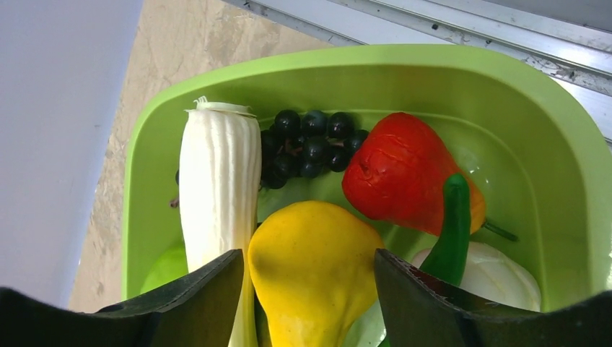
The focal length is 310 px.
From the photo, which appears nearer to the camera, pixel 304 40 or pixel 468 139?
pixel 468 139

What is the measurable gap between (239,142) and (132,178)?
0.390 feet

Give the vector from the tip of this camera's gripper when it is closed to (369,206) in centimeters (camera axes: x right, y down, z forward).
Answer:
(3.1, -2.2, 1.1)

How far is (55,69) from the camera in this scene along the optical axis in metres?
0.340

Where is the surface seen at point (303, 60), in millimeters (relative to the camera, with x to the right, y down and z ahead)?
(-4, -55, 147)

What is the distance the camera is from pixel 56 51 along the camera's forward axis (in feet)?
1.093

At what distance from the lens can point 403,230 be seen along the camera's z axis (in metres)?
0.200

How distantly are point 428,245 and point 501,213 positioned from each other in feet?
0.148

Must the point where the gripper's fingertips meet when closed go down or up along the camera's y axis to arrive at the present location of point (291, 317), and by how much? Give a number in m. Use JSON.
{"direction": "down", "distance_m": 0.027}

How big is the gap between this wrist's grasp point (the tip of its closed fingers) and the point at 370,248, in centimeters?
3.3

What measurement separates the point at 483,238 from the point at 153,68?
35.9 centimetres

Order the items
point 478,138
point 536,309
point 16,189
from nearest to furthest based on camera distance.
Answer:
1. point 536,309
2. point 478,138
3. point 16,189

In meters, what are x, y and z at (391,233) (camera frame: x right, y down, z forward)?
(0.052, 0.037, 0.204)

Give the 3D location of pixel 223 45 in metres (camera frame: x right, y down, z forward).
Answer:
(-0.082, -0.122, 0.289)

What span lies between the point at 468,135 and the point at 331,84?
0.266 feet

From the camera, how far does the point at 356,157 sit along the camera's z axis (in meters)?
0.163

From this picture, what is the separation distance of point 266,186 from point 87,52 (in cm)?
30.5

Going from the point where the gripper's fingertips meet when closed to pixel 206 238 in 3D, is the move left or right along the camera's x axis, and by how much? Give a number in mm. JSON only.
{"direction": "left", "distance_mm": 53}

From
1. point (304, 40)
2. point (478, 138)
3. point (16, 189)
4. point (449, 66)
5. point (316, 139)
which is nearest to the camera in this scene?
point (449, 66)

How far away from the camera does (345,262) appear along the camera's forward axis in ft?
0.486

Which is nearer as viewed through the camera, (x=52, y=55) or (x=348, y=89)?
(x=348, y=89)

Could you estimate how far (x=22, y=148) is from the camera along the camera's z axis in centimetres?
35.5

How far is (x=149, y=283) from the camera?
24.2 cm

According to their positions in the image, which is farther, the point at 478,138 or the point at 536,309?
the point at 478,138

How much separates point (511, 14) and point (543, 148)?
122mm

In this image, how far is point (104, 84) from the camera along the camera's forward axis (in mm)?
382

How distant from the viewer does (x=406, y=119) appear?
15.4cm
